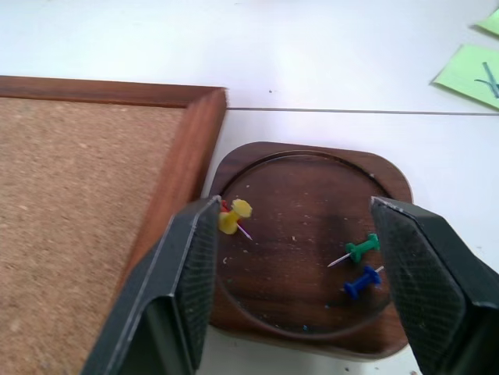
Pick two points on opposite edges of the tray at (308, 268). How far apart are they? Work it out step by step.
Real size ≈ 9.0 cm
Opposite edges: (306, 349), (312, 147)
Size in the image = √((312 − 306)² + (349 − 147)²) = 202 px
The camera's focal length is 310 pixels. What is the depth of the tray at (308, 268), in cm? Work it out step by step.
Depth = focal length × real size / size in the image = 310 × 9.0 / 202 = 13.8 cm
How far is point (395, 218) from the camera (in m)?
0.084
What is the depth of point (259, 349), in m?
0.114
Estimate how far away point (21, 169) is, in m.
0.156
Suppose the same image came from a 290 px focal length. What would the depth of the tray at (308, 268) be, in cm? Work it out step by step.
Depth = focal length × real size / size in the image = 290 × 9.0 / 202 = 12.9 cm
